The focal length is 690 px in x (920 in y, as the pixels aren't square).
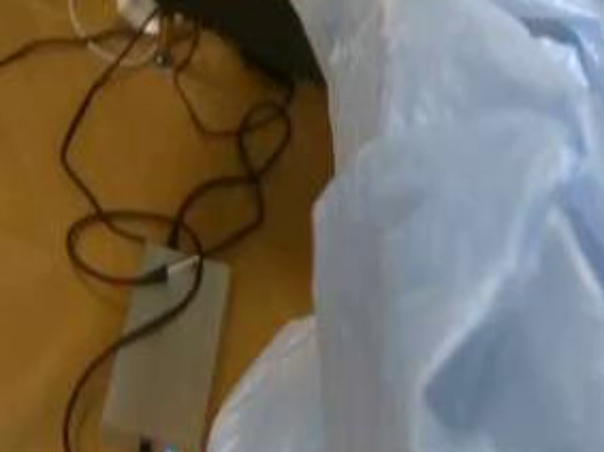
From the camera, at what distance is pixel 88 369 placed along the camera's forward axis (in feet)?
3.541

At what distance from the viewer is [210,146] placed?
4.427 ft

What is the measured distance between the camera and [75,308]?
3.691 feet

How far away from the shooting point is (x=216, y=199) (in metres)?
1.289

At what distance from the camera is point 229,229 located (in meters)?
1.263

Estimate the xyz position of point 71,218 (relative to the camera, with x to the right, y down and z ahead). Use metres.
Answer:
(-0.357, -0.005, 1.207)

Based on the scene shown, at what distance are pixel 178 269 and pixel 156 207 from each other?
12.6 centimetres

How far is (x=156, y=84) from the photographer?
1397 millimetres

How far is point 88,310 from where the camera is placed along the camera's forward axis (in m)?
1.130

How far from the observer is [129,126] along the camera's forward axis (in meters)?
1.330

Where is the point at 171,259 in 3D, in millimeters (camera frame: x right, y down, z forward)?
(-199, 42, 1168)

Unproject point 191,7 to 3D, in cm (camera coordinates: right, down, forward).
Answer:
(-5.2, -8.0, 37.5)

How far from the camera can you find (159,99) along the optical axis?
1.378 metres

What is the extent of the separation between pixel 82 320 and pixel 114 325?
44 mm

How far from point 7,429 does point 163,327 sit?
0.745 feet

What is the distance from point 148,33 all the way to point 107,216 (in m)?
0.333

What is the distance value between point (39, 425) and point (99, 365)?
0.333ft

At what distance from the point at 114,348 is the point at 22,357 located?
11.9cm
